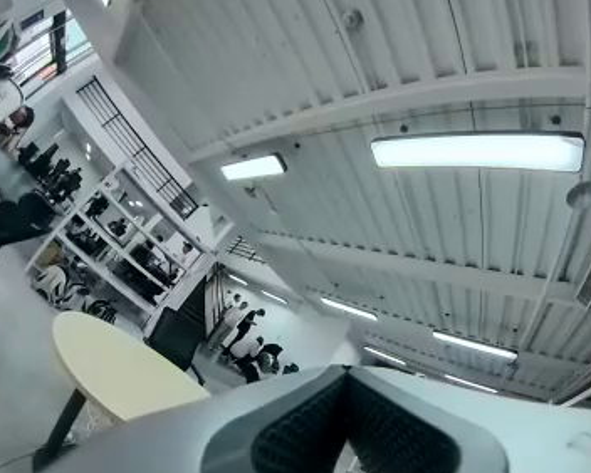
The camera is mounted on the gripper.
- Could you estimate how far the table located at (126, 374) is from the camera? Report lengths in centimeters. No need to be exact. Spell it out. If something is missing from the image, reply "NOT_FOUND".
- One hundred eighteen centimetres
